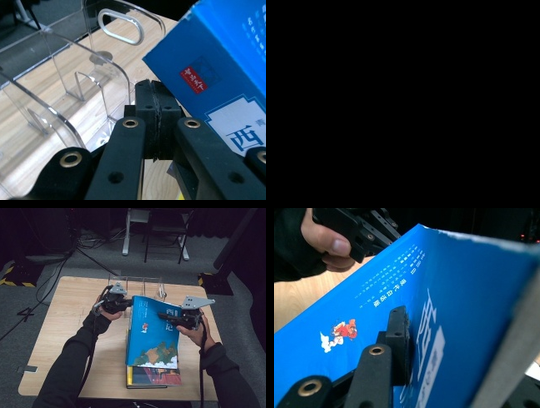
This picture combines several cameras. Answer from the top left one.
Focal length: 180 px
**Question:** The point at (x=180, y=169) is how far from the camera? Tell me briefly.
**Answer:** Depth: 7.9 cm.

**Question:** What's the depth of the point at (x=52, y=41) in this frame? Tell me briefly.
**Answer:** Around 25.5 cm.

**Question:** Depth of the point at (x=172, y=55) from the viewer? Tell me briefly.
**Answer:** 8.8 cm.

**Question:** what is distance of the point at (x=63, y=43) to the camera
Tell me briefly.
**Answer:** The point at (x=63, y=43) sits about 25.2 cm away.

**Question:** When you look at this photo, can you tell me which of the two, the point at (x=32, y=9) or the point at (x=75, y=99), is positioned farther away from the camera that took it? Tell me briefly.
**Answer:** Looks like the point at (x=32, y=9).

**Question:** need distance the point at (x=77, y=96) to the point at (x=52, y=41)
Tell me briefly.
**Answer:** About 10.2 cm, straight-line.

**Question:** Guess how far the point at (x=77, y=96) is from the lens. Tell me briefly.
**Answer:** About 32.1 cm from the camera.

